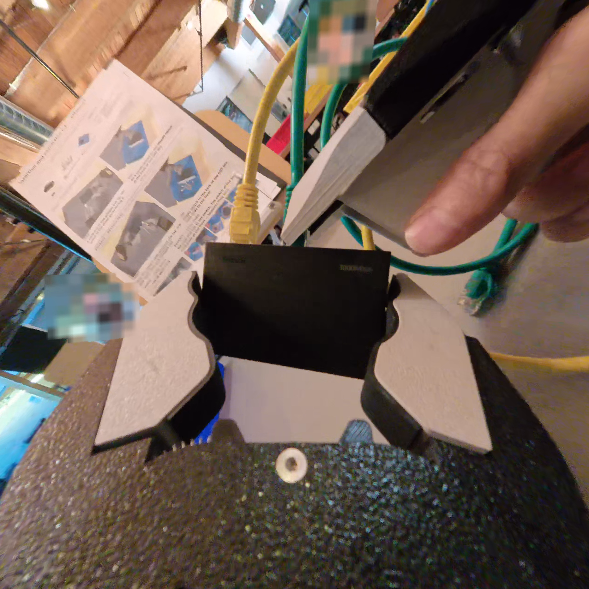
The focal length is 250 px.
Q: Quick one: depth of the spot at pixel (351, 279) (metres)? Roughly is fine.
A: 0.11 m from the camera.
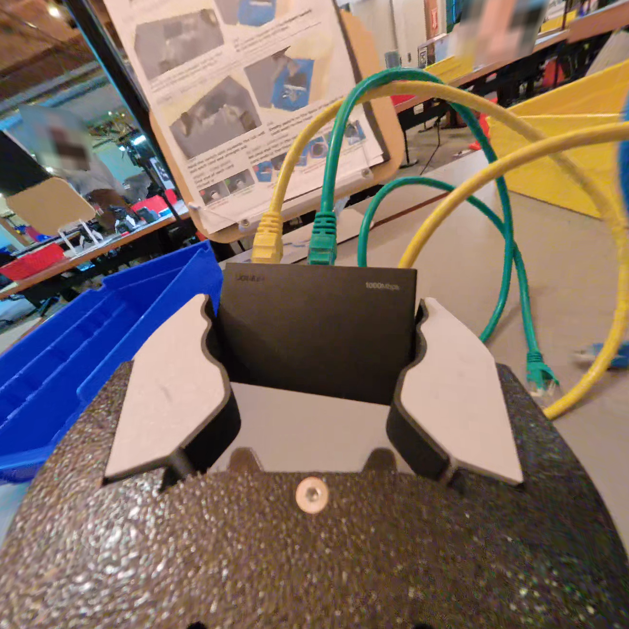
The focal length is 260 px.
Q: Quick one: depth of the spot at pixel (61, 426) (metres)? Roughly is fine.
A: 0.33 m from the camera.
